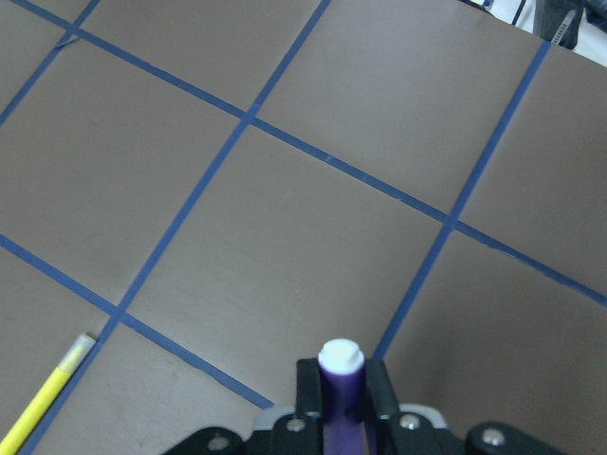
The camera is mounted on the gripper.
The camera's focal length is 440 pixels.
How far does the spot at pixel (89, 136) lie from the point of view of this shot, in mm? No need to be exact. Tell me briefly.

458 mm or so.

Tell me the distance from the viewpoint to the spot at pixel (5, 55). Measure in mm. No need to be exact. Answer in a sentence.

The depth is 481 mm.

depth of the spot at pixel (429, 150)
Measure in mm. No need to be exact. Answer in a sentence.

It's about 461 mm away.

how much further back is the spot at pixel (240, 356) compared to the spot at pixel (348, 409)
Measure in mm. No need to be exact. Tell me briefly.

Looks like 282 mm.

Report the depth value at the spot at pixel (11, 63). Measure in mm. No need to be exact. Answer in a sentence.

Its depth is about 479 mm.

